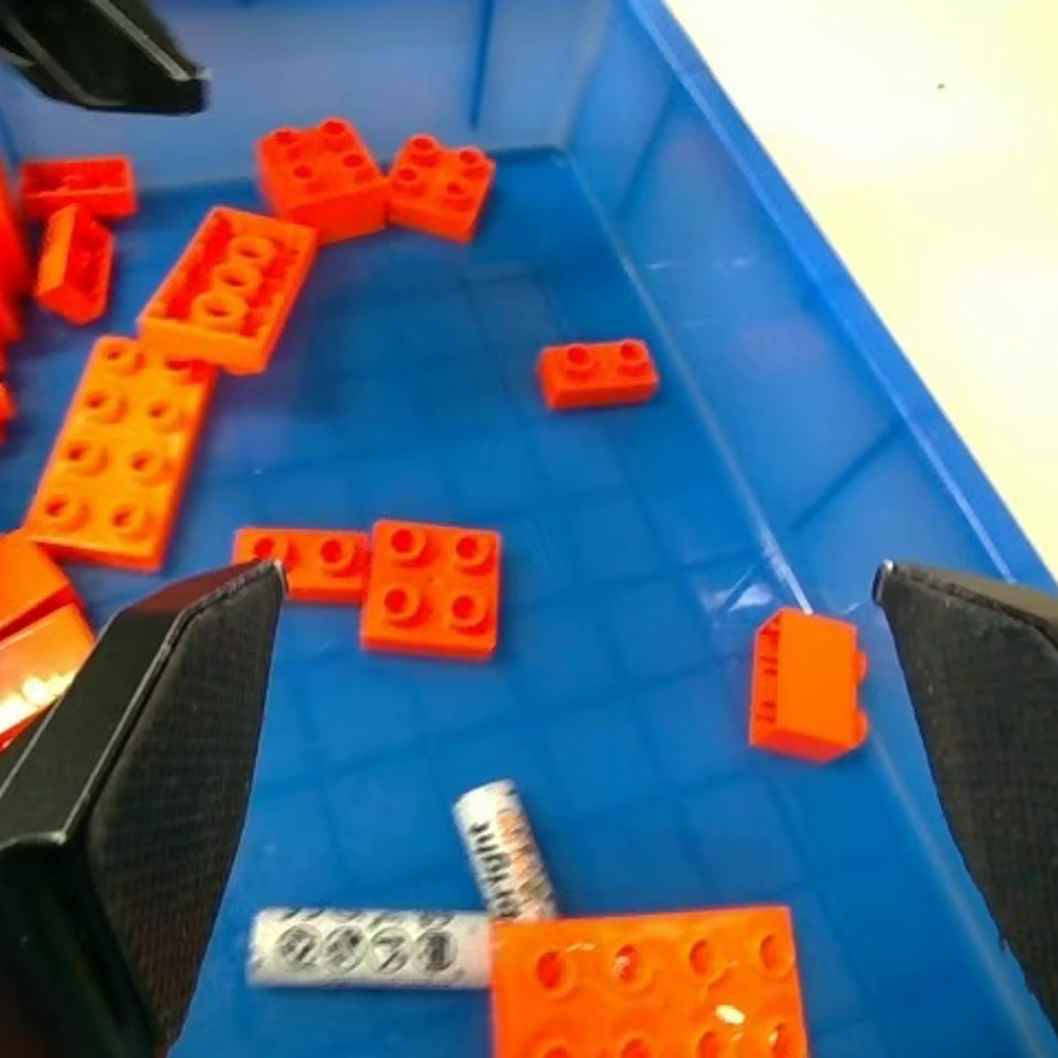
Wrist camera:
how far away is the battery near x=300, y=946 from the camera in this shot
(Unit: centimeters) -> Estimated at 16.4 centimetres.
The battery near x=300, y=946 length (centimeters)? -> Estimated 4.5 centimetres.
